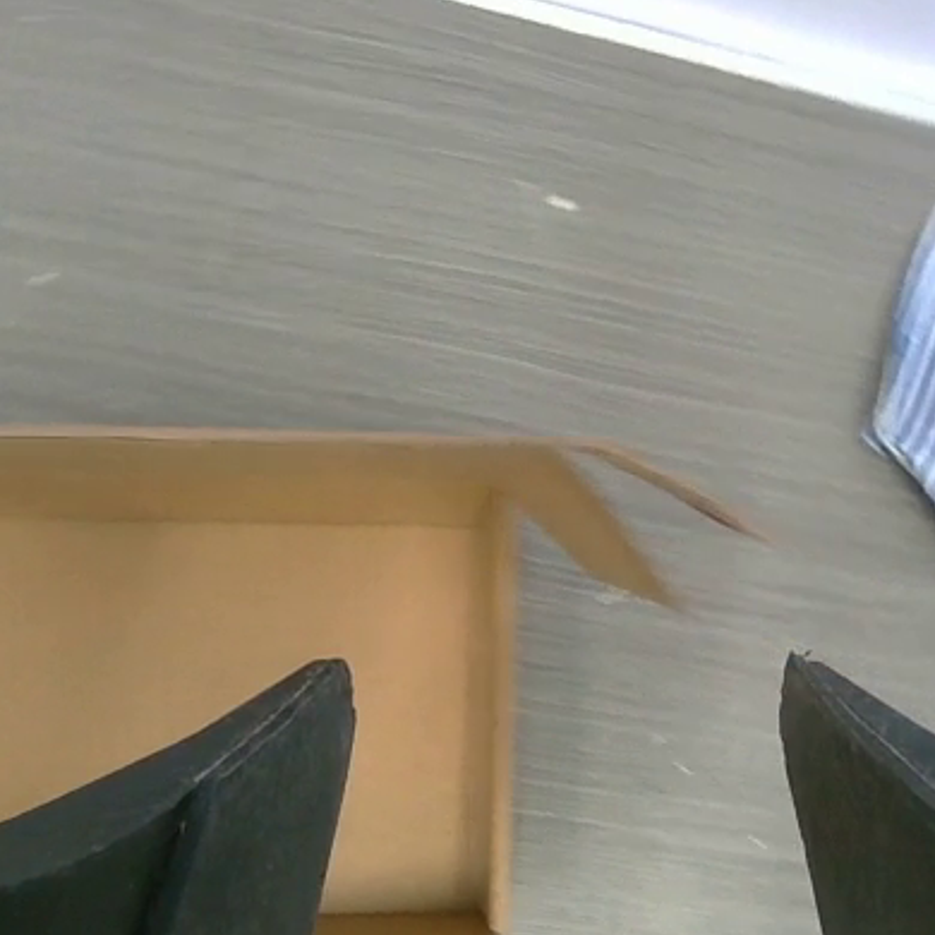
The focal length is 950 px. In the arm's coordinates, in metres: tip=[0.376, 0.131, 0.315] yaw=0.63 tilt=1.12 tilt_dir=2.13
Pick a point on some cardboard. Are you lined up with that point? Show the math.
Cardboard: at (53, 600)
Where the gripper would land if lowered vertically: (478, 753)
Error right in the picture ≈ -0.194 m
Error up in the picture ≈ 0.067 m
Picture right, in the arm's axes = (cos(yaw), sin(yaw)) = (cos(0.63), sin(0.63)) = (0.808, 0.589)
Picture up, in the arm's axes = (-sin(yaw), cos(yaw)) = (-0.589, 0.808)
Move = error right × picture right + error up × picture up = -0.194 × (0.808, 0.589) + 0.067 × (-0.589, 0.808) = (-0.196, -0.060) m
Goal = tip + move = (0.376, 0.131) + (-0.196, -0.060) = (0.180, 0.071) m
Length of the move = √((-0.196)² + (-0.060)²) = 0.205 m
Lined up (within 0.02 m)? 0.205 ≥ 0.02, so no
